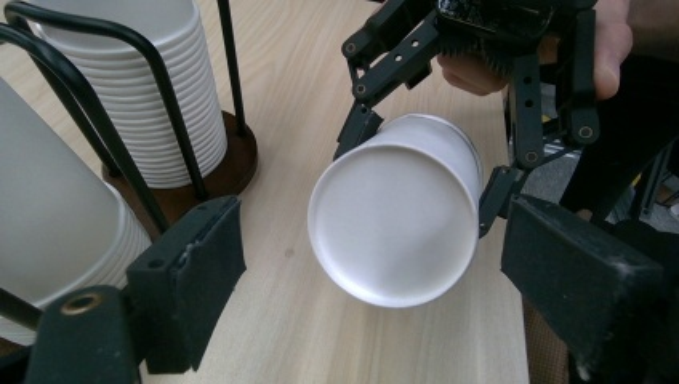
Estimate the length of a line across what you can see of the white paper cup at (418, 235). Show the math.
True size ≈ 5.2 cm
Endpoints: (356, 148), (454, 284)
Size in the image = √((454 − 356)² + (284 − 148)²) = 168 px
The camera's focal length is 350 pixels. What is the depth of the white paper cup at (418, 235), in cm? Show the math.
Depth = focal length × true size ÷ size in the image = 350 × 5.2 ÷ 168 = 10.8 cm
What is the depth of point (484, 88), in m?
0.20
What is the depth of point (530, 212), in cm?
8.4
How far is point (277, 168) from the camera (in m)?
0.27
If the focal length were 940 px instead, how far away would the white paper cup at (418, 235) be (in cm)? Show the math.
Depth = focal length × true size ÷ size in the image = 940 × 5.2 ÷ 168 = 29.1 cm
